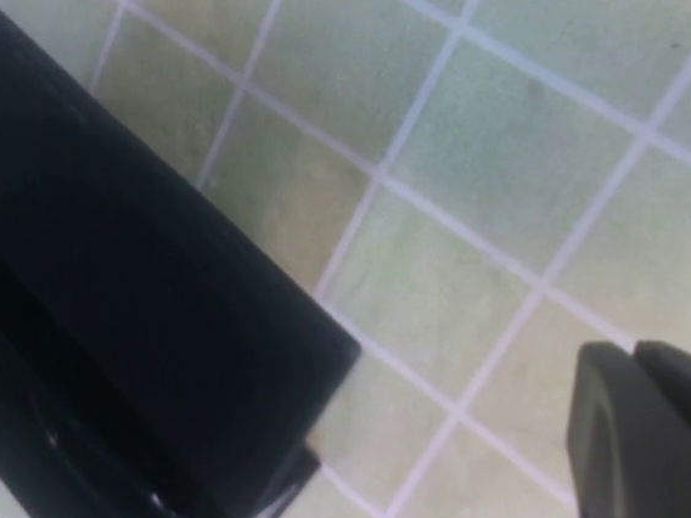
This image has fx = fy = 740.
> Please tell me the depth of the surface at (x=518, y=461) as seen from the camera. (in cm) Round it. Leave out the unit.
18
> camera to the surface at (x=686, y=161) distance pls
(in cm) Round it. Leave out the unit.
16
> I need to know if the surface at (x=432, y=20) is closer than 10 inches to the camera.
yes
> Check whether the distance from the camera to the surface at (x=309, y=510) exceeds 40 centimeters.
no
